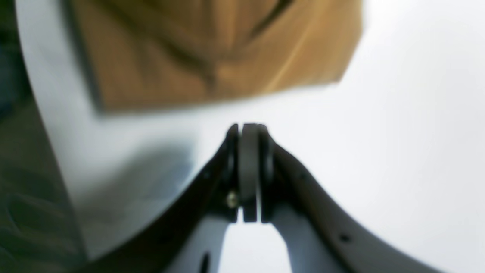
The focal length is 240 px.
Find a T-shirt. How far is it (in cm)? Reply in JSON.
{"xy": [214, 55], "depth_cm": 14.1}
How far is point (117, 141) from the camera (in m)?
0.16
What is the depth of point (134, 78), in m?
0.14
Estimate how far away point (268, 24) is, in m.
0.14
